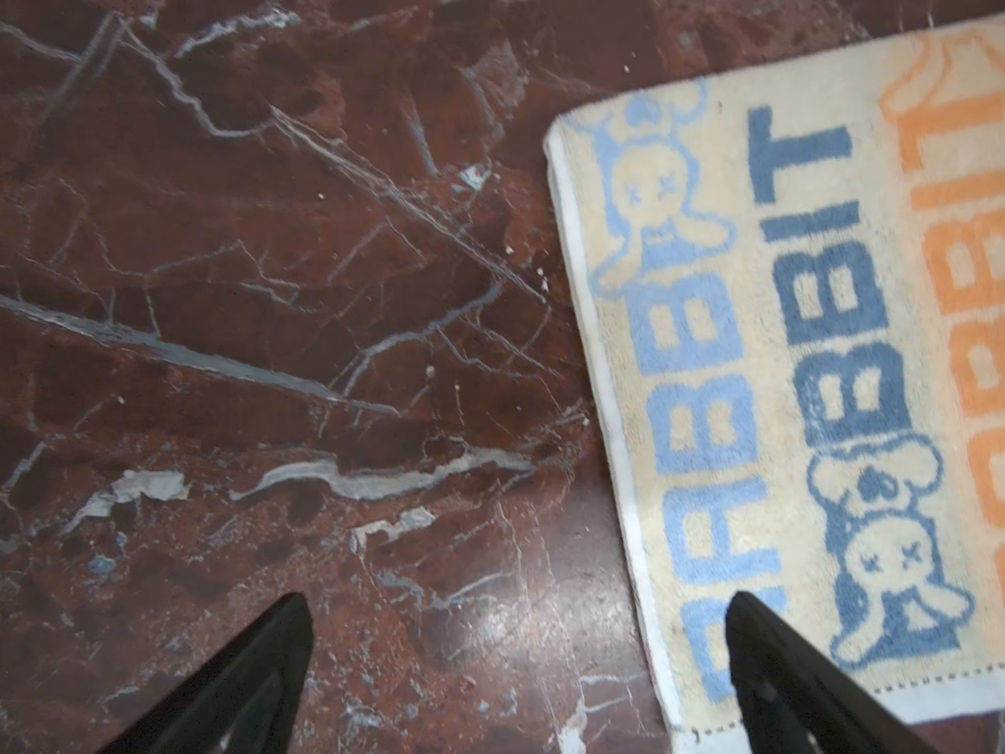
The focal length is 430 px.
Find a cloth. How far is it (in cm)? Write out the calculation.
Position in the image: (842, 227)
Edge pixels: (832, 52), (936, 717)
Span in pixels = sqrt((936 - 832)^2 + (717 - 52)^2) = 673 px
Actual span: about 26.0 cm
Distance from the camera = focal length * actual span / span in pixels = 430 * 26.0 / 673 = 16.6 cm
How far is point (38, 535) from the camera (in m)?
0.18
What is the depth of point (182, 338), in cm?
18.2
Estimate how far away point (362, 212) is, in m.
0.18
